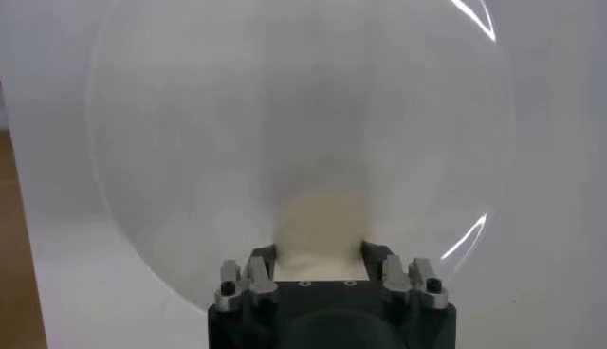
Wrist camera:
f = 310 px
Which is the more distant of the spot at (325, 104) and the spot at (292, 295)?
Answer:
The spot at (325, 104) lies farther out.
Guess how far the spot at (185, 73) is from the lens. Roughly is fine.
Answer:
217 millimetres from the camera.
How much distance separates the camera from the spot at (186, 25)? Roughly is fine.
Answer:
Approximately 213 millimetres.
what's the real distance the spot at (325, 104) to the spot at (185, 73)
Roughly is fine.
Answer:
About 104 millimetres.
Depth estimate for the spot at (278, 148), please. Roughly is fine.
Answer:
The spot at (278, 148) sits about 237 millimetres away.
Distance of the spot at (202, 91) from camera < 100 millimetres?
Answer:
no
